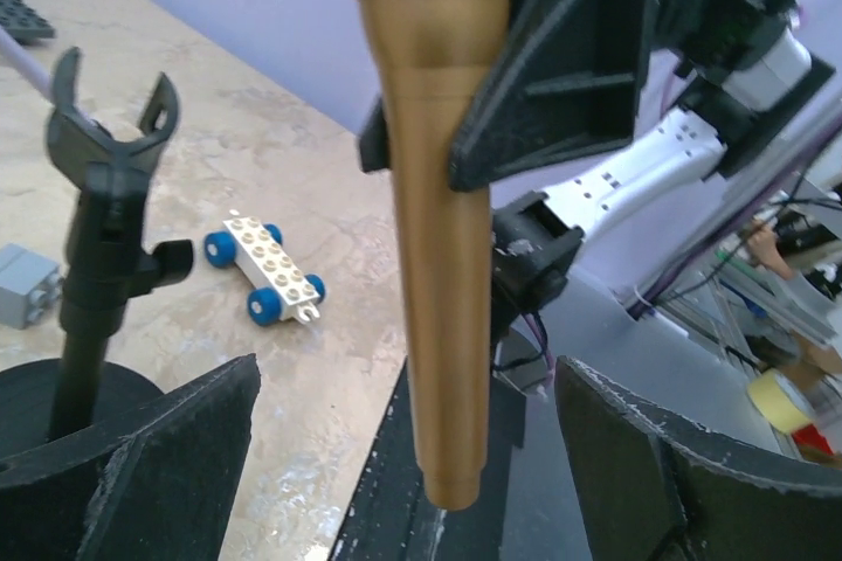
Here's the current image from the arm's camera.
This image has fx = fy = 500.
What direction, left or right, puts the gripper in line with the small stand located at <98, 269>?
Left

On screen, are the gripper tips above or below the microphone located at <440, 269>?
Below

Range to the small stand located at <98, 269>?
17 cm

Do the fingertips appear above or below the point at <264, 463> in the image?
Above

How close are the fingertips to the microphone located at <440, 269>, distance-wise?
4 cm

